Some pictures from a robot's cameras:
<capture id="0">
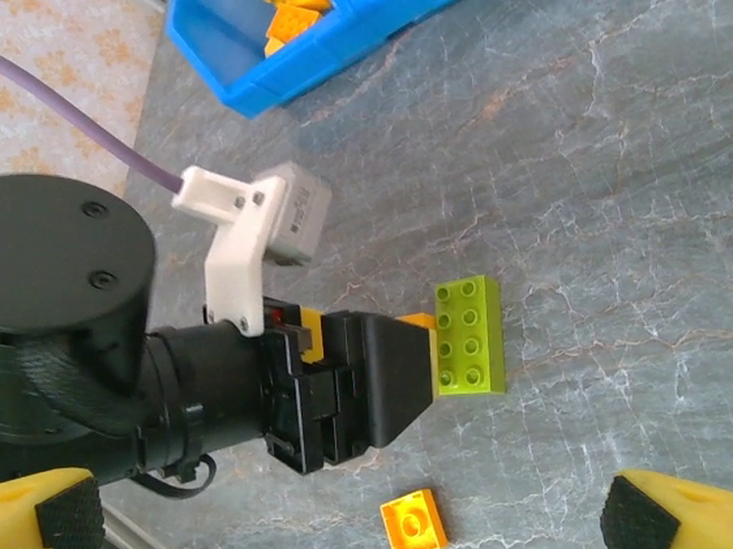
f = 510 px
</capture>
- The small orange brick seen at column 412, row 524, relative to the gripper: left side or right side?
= right
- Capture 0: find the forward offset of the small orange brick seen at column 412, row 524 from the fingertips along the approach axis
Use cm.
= 13.5
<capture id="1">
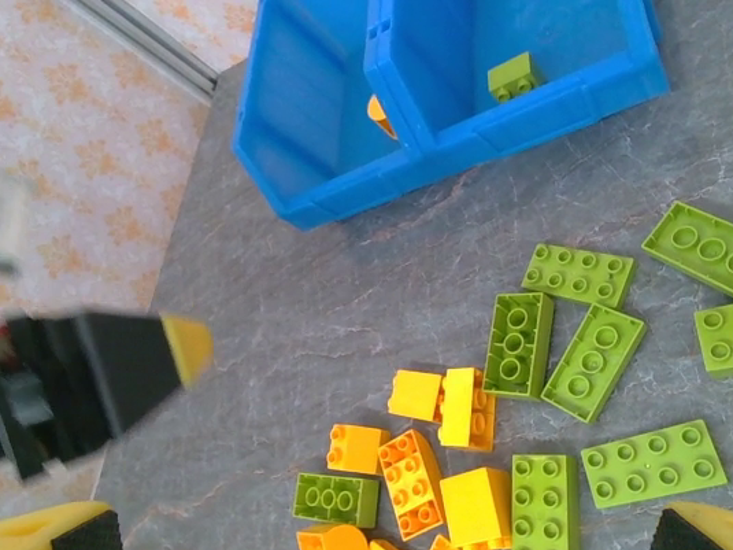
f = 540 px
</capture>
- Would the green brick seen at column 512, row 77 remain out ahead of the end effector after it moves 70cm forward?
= no
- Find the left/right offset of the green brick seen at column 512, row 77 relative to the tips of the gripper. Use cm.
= 9.1 to the right
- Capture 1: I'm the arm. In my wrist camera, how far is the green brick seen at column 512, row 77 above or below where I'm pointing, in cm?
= 6.5 up
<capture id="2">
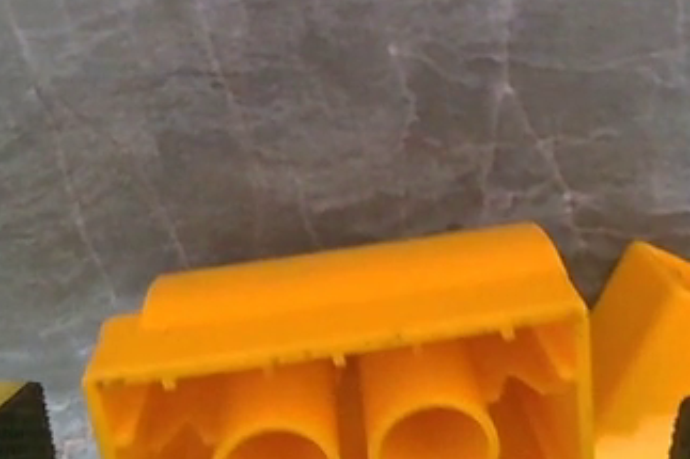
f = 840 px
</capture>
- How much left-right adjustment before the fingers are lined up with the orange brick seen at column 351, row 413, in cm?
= 0.1 to the left
